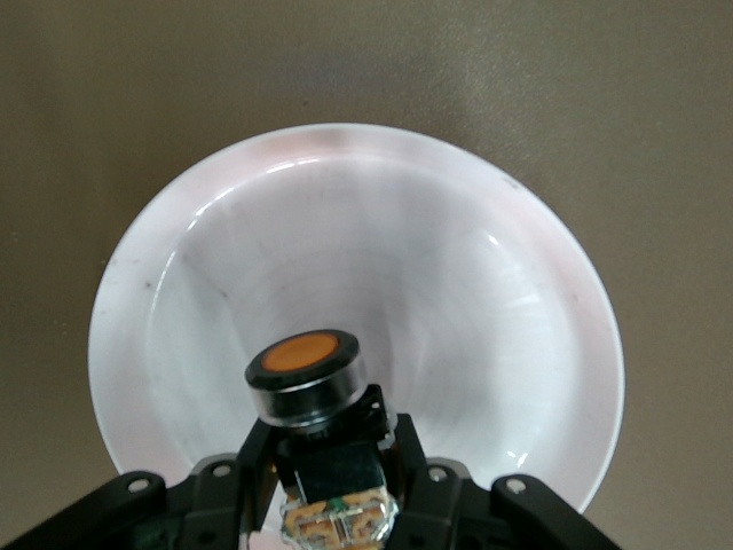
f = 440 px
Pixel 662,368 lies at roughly 16 centimetres from the camera.
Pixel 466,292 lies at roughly 16 centimetres from the camera.
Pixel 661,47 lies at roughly 14 centimetres from the camera.
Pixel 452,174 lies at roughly 14 centimetres from the camera.
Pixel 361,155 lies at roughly 14 centimetres from the camera.
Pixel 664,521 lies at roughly 18 centimetres from the camera.
